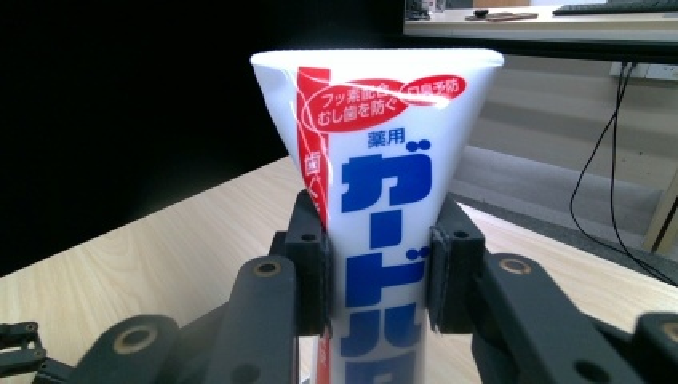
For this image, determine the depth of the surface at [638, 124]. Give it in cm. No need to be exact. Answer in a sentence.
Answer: From the lens, the surface at [638, 124] is about 108 cm away.
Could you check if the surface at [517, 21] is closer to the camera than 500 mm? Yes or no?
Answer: no
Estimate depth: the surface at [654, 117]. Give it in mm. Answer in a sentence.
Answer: Looking through the camera, the surface at [654, 117] is about 1043 mm away.
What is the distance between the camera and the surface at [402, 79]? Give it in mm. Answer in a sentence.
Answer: The surface at [402, 79] has a depth from the camera of 72 mm.
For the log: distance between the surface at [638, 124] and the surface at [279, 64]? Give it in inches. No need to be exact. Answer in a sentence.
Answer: distance from the surface at [638, 124] to the surface at [279, 64] is roughly 55 in
